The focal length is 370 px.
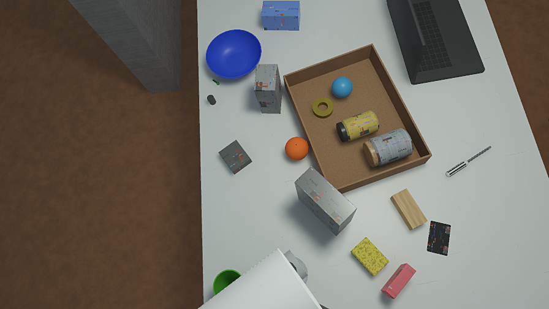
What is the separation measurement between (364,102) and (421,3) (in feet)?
1.371

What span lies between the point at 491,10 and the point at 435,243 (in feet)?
6.222

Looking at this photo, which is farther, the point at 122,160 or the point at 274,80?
the point at 122,160

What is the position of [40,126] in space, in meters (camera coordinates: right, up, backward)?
(-1.502, 0.179, -2.354)

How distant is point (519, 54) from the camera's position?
2130mm

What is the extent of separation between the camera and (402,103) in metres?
1.082

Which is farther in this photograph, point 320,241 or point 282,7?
point 282,7

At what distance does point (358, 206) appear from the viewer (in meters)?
1.067

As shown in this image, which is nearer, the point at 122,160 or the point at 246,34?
the point at 246,34

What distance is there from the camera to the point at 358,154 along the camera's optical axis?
1115 mm

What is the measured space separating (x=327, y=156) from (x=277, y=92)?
246 mm

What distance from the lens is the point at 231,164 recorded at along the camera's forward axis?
1.126m

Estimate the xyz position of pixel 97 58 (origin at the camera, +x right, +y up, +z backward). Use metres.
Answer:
(-1.194, 0.648, -2.482)

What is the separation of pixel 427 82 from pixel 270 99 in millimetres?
506

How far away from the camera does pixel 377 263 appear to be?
97.6 cm

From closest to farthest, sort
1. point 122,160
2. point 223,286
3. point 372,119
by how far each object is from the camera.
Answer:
point 223,286 → point 372,119 → point 122,160

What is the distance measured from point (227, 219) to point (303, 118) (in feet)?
1.299

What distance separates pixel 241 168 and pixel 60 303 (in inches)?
60.04

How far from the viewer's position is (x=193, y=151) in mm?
2168

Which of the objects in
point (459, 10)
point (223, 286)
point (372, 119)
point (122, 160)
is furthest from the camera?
point (122, 160)

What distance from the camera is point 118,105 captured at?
7.666 feet

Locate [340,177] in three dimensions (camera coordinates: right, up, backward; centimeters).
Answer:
(19.9, -6.9, -109.9)

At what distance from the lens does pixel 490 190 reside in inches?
40.89
